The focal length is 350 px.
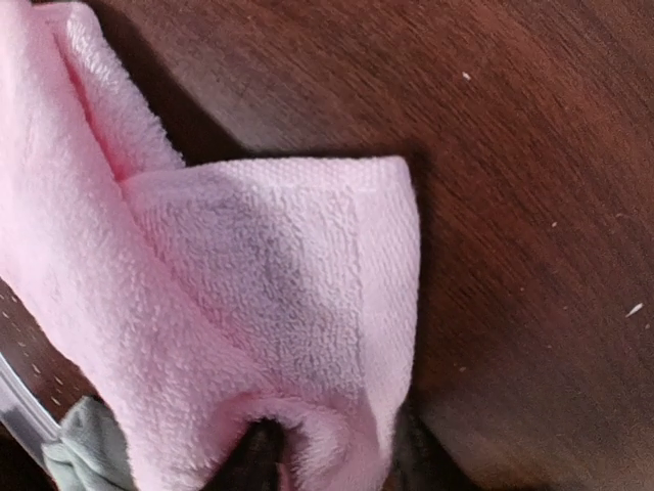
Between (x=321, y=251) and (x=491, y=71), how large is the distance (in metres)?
0.053

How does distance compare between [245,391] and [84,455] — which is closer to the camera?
[245,391]

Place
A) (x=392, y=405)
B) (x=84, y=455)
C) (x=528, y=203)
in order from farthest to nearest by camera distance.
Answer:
(x=84, y=455) → (x=392, y=405) → (x=528, y=203)

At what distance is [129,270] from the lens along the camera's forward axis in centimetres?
7.1

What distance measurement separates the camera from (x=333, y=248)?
0.076 m

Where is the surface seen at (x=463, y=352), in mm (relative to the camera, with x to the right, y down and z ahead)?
(34, 28, 82)

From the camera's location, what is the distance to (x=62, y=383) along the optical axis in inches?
6.79

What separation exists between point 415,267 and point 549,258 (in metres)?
0.032

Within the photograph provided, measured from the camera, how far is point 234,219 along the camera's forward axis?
0.078m

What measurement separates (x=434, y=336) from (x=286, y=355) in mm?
37

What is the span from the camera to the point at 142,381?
2.71 inches

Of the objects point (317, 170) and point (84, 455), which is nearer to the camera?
point (317, 170)

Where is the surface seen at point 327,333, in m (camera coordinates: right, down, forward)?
(-0.001, 0.022, 0.081)

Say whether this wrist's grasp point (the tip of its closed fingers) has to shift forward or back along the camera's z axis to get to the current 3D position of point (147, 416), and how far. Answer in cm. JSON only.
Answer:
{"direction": "back", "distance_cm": 2.4}

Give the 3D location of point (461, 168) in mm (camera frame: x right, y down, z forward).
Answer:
(27, -15, 67)

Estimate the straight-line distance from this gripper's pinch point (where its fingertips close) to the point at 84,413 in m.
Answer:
0.149

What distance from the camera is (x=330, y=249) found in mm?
76

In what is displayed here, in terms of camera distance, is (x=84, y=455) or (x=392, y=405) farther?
(x=84, y=455)

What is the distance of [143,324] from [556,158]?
0.098 metres

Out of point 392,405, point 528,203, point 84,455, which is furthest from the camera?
point 84,455

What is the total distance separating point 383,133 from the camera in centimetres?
6.9

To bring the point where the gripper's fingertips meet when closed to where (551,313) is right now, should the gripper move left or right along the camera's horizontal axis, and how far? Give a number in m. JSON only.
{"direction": "right", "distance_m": 0.052}

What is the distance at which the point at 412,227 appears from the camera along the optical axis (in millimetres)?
72

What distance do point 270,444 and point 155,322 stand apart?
40mm

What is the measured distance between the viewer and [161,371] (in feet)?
0.231

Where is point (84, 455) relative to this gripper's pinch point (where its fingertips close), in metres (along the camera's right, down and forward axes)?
(-0.132, 0.057, 0.034)

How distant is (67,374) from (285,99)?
8.39 inches
